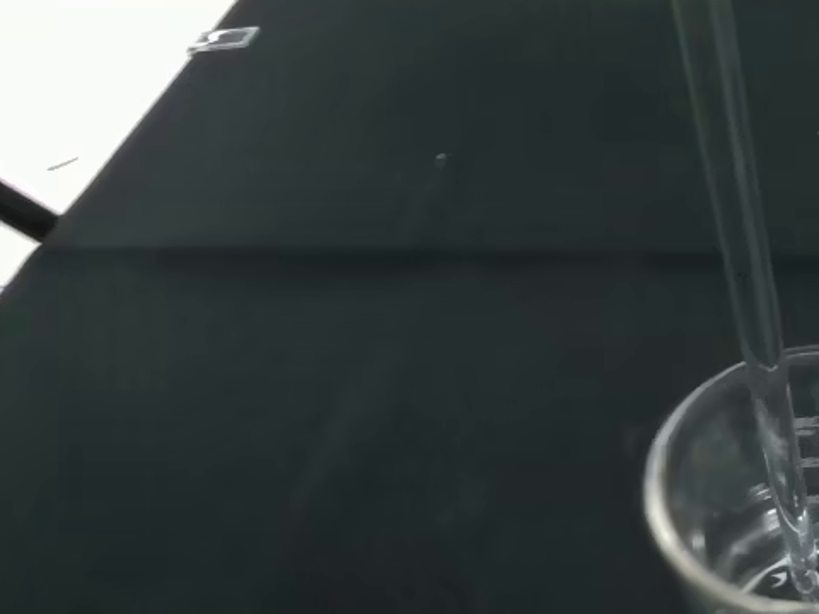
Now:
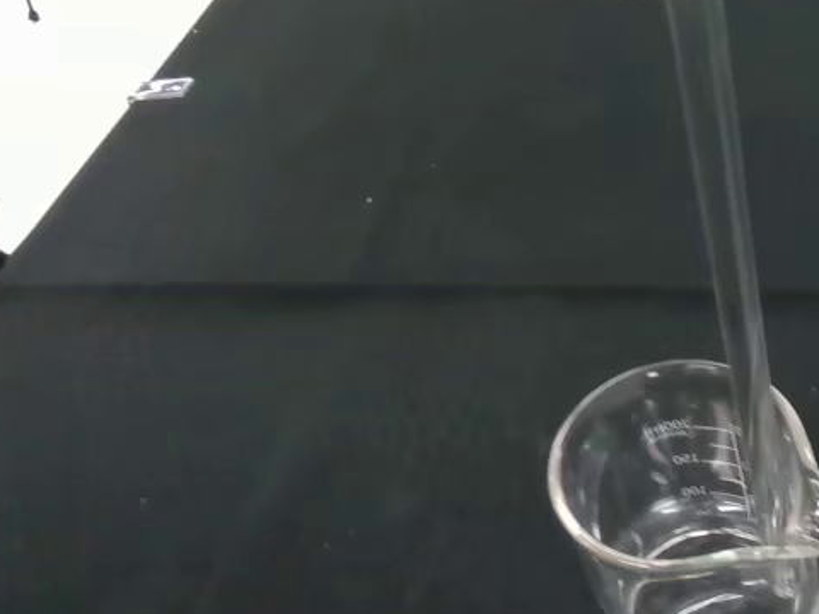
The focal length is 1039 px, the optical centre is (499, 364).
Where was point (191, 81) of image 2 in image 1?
[256, 29]
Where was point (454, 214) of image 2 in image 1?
[531, 173]
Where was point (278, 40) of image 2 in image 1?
out of view
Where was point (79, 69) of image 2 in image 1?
[153, 32]
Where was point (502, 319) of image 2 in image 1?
[583, 291]
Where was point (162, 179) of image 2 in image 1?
[219, 136]
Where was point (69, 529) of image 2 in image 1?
[107, 512]
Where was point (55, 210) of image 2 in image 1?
[107, 168]
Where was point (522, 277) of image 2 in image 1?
[606, 244]
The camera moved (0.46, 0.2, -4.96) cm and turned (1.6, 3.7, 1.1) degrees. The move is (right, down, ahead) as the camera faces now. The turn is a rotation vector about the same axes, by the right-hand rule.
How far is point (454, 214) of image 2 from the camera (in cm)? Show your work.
Same point in image 1: (531, 173)
Lens distortion: small
With the camera's turn undone = (531, 173) rotated by (-1.6, -3.7, -1.1) degrees = (461, 203)
Parallax in y = 203 - 214 = -11 px
Pixels from centre = 203 - 364 = -161 px
Depth = (focal length * move down - pixels from centre * move ahead) / parallax = (1039 * 0.2 - (-161) * (-4.96)) / (-11) = (207.8 - 798.56) / (-11) = -590.76 / (-11) = 53.7 cm
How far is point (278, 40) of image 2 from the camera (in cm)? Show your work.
Same point in image 1: out of view, so can't triangulate
Depth by eye ~ 70.5 cm
